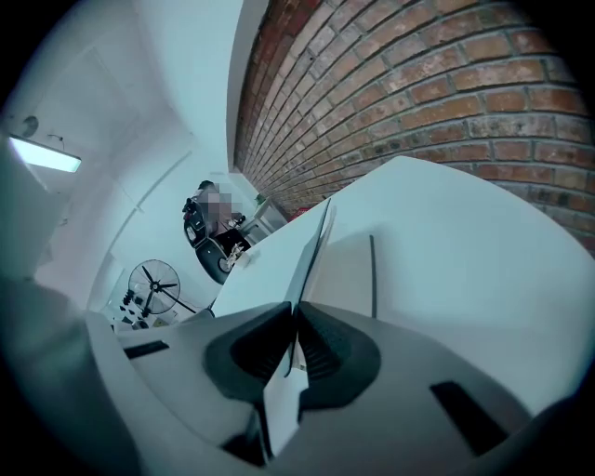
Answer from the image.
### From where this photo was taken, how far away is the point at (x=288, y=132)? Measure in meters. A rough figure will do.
0.66 m

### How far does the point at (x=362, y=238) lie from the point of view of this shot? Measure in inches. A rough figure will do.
9 in

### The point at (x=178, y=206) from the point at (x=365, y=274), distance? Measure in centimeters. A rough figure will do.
256 cm

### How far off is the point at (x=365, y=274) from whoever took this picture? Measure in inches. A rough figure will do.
7 in

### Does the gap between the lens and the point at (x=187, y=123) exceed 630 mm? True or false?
true

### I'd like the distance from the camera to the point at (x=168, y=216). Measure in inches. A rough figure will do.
68 in

